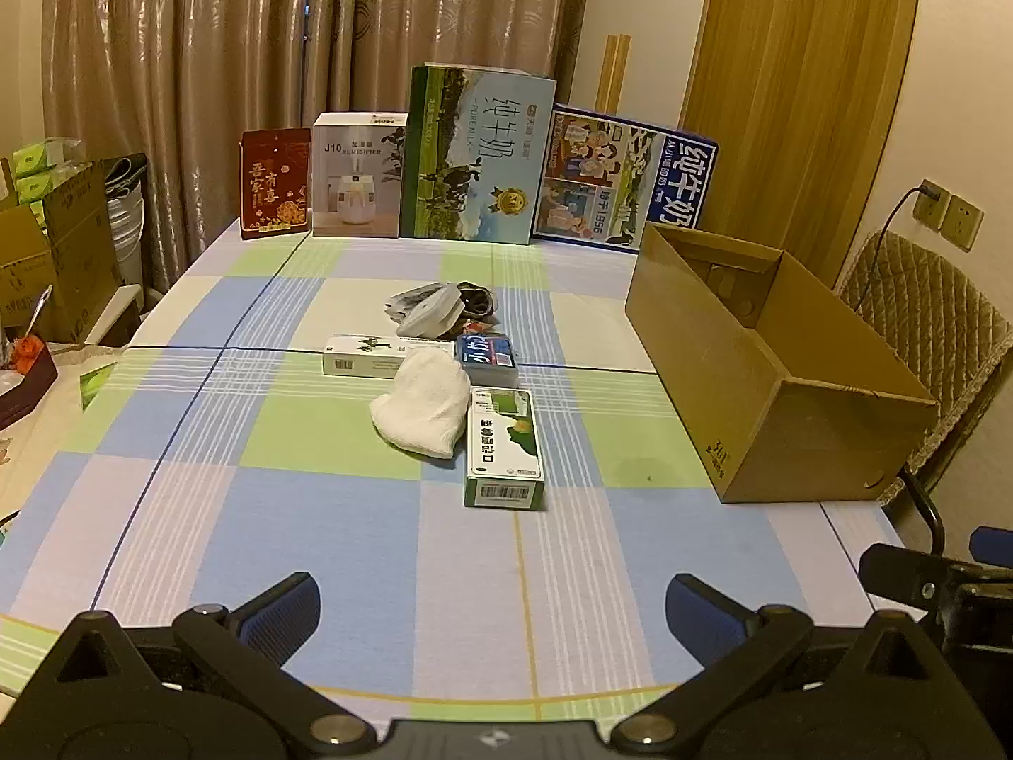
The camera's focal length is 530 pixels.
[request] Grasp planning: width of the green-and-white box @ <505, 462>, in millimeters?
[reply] Maybe 54mm.
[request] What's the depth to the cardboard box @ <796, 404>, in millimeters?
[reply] Roughly 350mm from the viewpoint.
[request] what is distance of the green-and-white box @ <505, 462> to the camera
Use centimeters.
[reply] Somewhere near 38.3cm.
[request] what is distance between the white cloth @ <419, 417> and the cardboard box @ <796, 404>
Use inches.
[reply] I'd say 11.5in.
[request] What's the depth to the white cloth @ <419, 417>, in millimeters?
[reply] The camera is 414mm from the white cloth @ <419, 417>.
